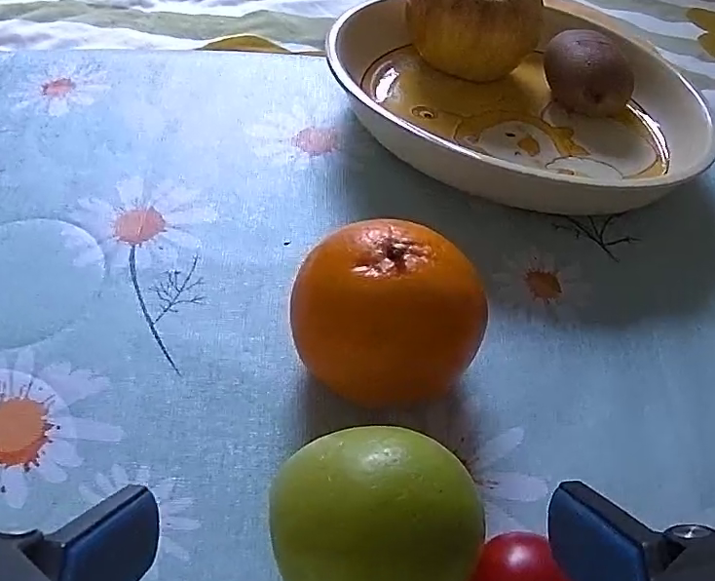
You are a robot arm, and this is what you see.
Operator: is the point at 594,127 more distant from the lens than the point at 527,541
Write 1 for yes and 0 for no.
Robot: 1
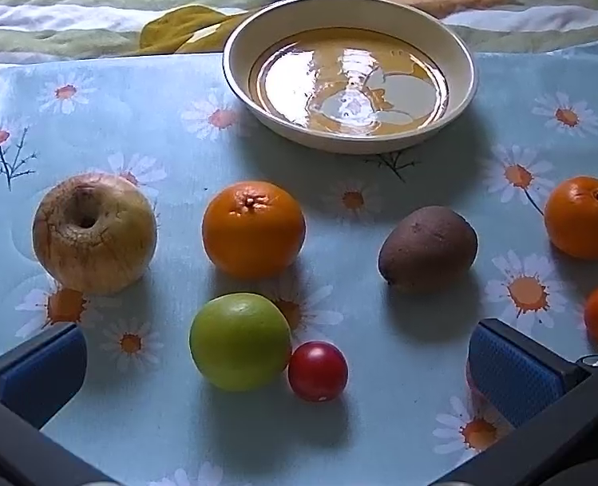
Operator: is the point at 223,215 more distant from the lens than the point at 381,205
Write 1 for yes and 0 for no.
Robot: 0
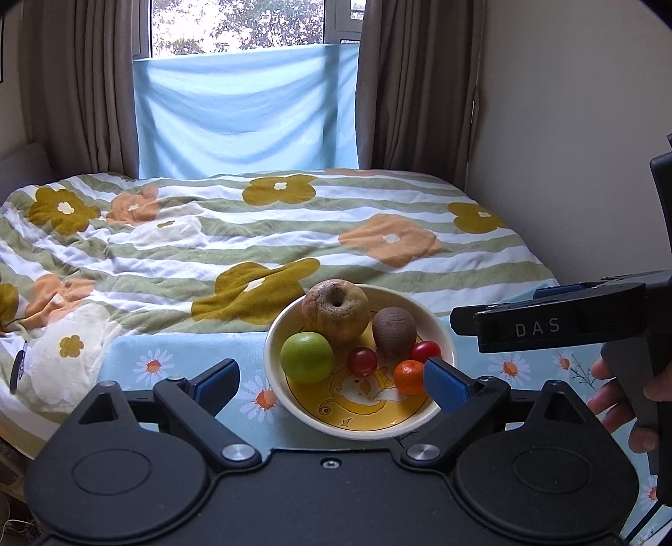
Operator: is the point at 561,363 more distant from the lens than the point at 346,140
Write 1 for yes and 0 for no.
Robot: 0
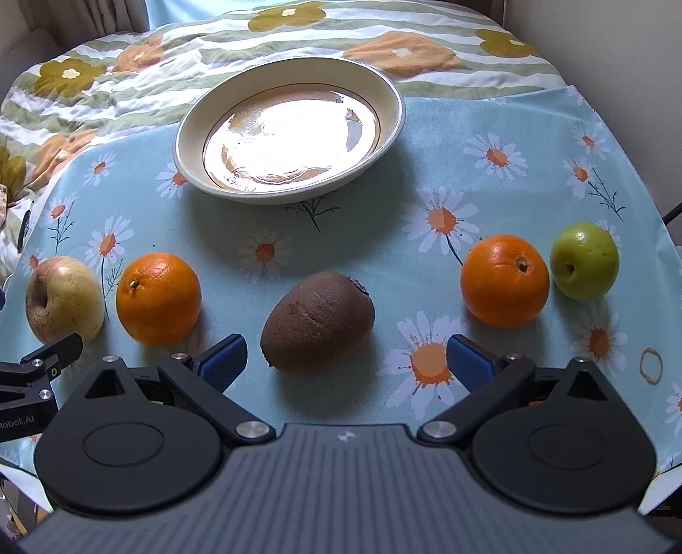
Operator: is the point at 194,259 more distant from the lens than the point at 176,104
Write 1 for yes and 0 for no.
Robot: 0
